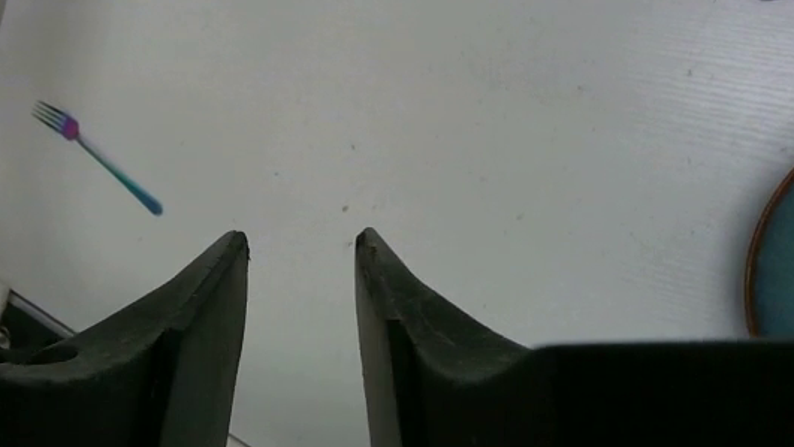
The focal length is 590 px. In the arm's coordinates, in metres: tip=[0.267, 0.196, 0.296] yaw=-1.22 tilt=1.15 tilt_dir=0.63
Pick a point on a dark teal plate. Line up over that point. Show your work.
Dark teal plate: pixel (772, 256)
Spot straight below the gripper: (534, 261)
Offset right in the image ≈ 0.122 m
Offset up in the image ≈ 0.000 m
Image right, in the arm's axes = (cos(yaw), sin(yaw)) = (cos(-1.22), sin(-1.22)) = (0.344, -0.939)
Image up, in the arm's axes = (-sin(yaw), cos(yaw)) = (0.939, 0.344)
Move = offset right · image right + offset up · image up = 0.122 · (0.344, -0.939) + 0.000 · (0.939, 0.344) = (0.042, -0.115) m
Goal = tip + move = (0.267, 0.196) + (0.042, -0.115) = (0.309, 0.081) m
Length of the move = √(0.042² + (-0.115)²) = 0.122 m
Lined up before moving (within 0.02 m)? 0.122 ≥ 0.02, so no
